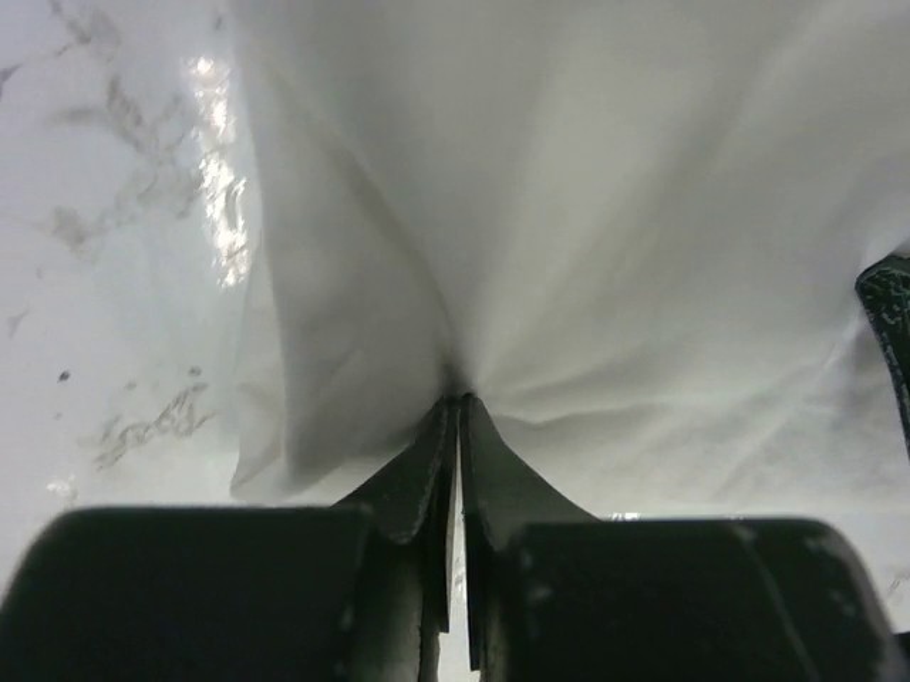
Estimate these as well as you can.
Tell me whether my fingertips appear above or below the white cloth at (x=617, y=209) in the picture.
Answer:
below
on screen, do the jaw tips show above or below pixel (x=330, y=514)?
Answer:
above
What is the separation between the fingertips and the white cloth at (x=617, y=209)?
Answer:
0.067 meters
